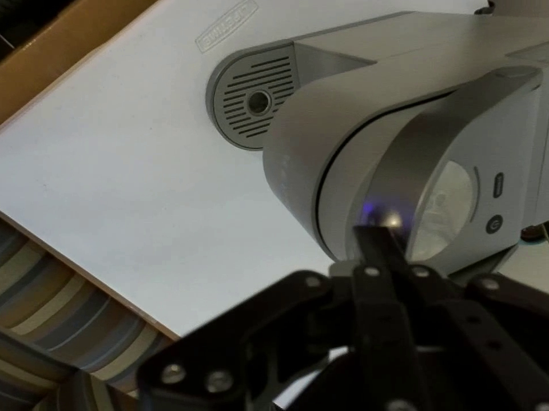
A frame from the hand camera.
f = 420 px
<question>What margin of depth does the raised label at (226, 25) have over the round pale inset at (445, 208)?</question>
<answer>approx. 22.6 centimeters</answer>
<question>What margin of depth does the longer button at (498, 184) have over the bluish gleam at (369, 208)?</question>
<answer>approx. 4.4 centimeters</answer>
<question>how far is the raised label at (226, 25) from the longer button at (498, 184) in real life</question>
<answer>approx. 33.0 centimeters</answer>
<question>Is the spot at (517, 161) or the spot at (136, 331) the nearer one?</question>
<answer>the spot at (517, 161)</answer>
<question>Quick one: depth of the power button at (493, 223)?</question>
<answer>approx. 24.2 centimeters</answer>
<question>Could you check if the spot at (300, 295) is closer to the camera than 20 centimeters?</question>
<answer>yep</answer>
<question>what depth is the spot at (374, 100) at</question>
<answer>approx. 23.0 centimeters</answer>
